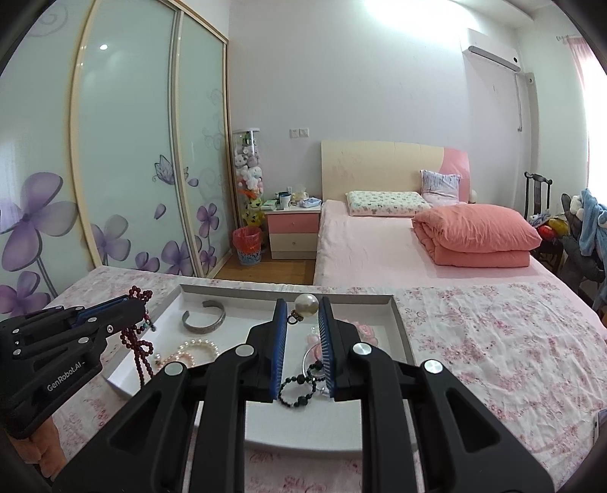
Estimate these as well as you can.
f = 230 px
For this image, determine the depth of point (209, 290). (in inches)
roughly 13.3 in

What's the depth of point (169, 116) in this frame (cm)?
roughly 117.2 cm

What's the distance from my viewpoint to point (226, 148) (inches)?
roughly 79.9 in

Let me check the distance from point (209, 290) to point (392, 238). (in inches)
roughly 47.5 in

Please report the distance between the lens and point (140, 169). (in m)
roughly 1.023 m

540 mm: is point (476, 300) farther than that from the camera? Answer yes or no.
no

